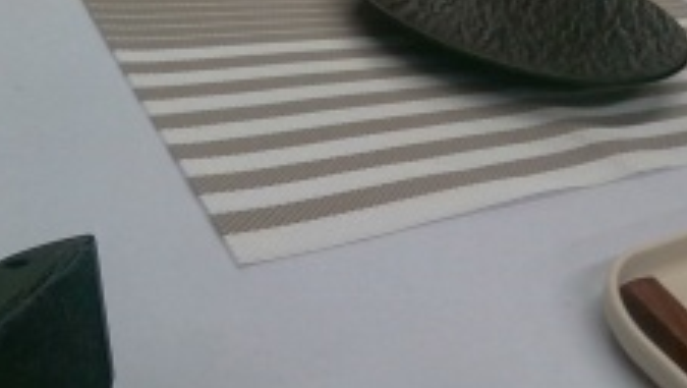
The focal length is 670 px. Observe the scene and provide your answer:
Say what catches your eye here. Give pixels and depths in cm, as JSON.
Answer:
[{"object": "mat", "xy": [358, 139], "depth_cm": 28.5}]

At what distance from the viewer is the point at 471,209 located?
0.258 meters

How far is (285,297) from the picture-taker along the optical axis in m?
0.205

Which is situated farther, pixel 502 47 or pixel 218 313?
pixel 502 47

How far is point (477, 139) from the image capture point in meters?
0.302

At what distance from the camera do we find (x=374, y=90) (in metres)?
0.323

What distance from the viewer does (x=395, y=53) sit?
1.184ft

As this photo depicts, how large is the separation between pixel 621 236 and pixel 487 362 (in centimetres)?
9.9

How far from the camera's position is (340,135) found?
28.5 cm

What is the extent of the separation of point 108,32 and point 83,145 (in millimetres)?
96

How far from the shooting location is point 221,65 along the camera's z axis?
31.8 centimetres

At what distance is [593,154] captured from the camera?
31.0 cm

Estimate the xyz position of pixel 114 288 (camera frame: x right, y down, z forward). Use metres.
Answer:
(-0.068, 0.028, 0.198)

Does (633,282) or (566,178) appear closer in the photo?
(633,282)

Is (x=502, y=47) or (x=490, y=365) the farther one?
(x=502, y=47)

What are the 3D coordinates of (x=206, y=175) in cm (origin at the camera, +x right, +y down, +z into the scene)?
(-5.1, -0.6, 24.8)

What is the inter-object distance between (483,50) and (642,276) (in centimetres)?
16.2

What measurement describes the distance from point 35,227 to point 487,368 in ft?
0.487
